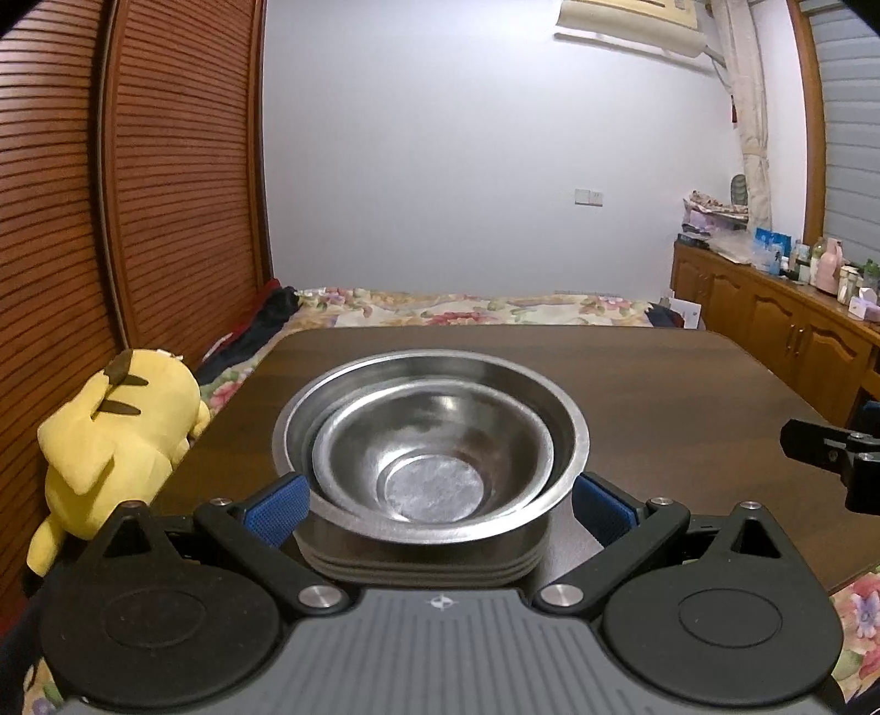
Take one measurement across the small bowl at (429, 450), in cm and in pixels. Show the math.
True span ~ 13.8 cm
Edge pixels: (312, 450), (553, 450)
Span in the image = 553 - 312 = 241 px
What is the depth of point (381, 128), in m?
1.898
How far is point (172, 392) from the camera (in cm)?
62.4
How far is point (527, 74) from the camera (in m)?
1.734
